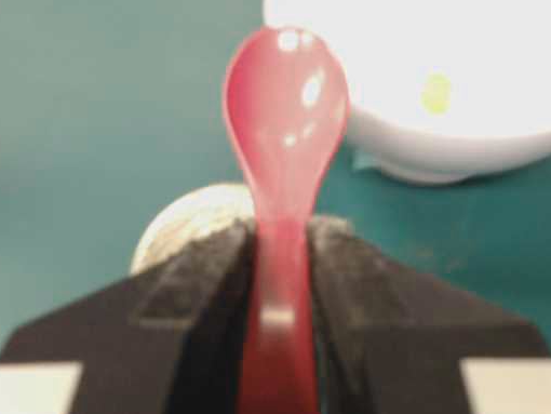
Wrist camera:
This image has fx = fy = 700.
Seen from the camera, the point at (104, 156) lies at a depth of 0.32 m.
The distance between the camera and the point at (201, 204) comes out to 0.26 m.
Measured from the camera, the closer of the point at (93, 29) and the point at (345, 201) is the point at (345, 201).
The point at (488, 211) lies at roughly 0.30 m from the camera.
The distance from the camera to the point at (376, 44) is 0.33 m.
